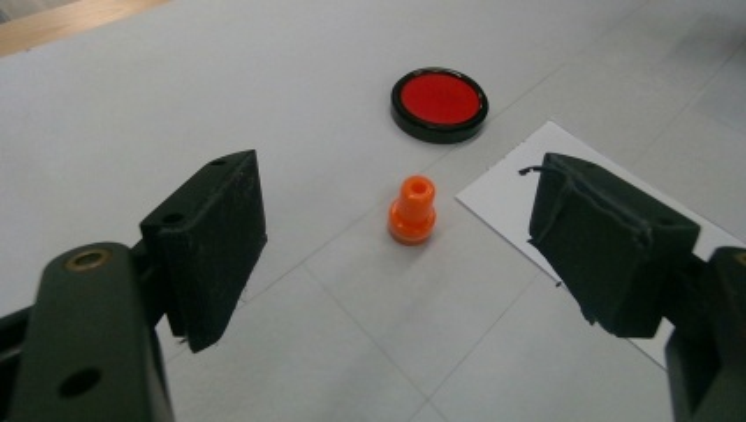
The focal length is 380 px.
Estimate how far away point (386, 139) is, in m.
0.260
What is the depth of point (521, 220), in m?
0.226
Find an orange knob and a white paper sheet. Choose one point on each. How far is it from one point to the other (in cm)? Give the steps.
Orange knob: at (410, 211), depth: about 19.6 cm
White paper sheet: at (498, 197), depth: about 23.5 cm
Difference across the image: about 5.9 cm
Depth difference = 23.5 - 19.6 = 3.9 cm
Total distance = sqrt(difference across the image^2 + depth difference^2) = sqrt(5.9^2 + 3.9^2) = 7.1 cm
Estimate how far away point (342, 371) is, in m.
0.174
